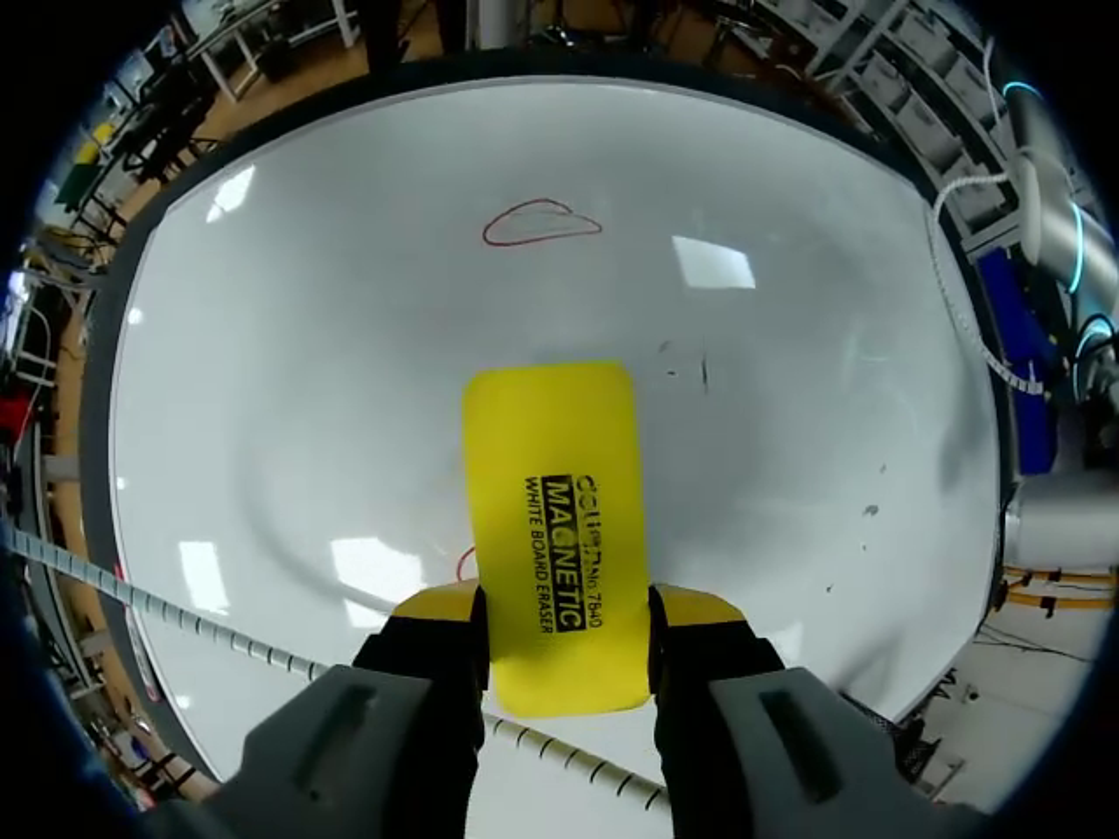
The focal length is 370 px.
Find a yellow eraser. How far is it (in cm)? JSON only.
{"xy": [549, 432], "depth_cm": 9.9}
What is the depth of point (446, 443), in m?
0.147
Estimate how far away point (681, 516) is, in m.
0.153
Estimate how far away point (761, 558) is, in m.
0.155
